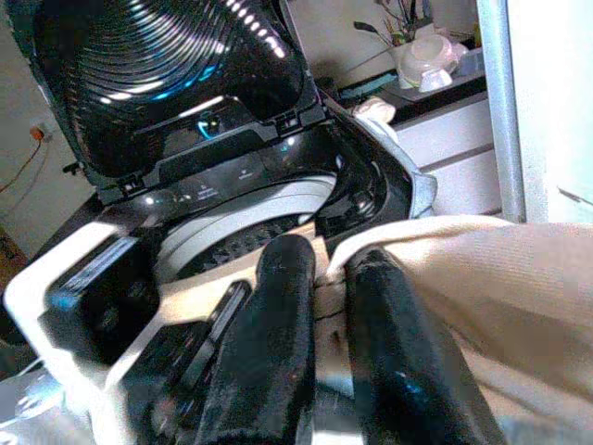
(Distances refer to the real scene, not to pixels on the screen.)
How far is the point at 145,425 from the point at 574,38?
0.901ft

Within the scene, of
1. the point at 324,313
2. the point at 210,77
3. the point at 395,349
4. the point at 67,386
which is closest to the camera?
the point at 395,349

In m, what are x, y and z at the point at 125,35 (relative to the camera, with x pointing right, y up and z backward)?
(-0.265, 0.285, -0.581)

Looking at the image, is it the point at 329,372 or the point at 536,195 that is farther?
the point at 536,195

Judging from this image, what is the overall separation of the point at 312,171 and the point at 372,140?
0.780ft

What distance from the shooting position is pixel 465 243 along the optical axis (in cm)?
8.8

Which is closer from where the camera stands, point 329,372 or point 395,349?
point 395,349

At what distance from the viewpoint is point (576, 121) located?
0.22 m

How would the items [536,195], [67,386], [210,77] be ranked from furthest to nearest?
[210,77] → [536,195] → [67,386]

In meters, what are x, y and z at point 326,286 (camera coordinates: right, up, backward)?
(0.007, -0.015, -0.086)

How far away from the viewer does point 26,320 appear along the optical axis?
11.4 cm

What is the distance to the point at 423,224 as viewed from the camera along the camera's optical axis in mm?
94

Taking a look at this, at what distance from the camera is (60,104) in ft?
2.04

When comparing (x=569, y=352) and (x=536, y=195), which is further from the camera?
(x=536, y=195)

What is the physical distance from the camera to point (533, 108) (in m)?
0.25

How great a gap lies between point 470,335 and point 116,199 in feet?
2.44

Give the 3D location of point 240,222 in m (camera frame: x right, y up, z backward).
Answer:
(-0.122, -0.010, -0.834)

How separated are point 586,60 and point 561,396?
20.1 centimetres

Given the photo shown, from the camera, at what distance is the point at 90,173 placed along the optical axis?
0.68 m

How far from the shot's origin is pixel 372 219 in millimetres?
375

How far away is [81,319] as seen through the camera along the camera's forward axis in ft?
0.38

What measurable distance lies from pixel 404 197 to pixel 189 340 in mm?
290

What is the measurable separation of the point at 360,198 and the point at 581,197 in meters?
0.20
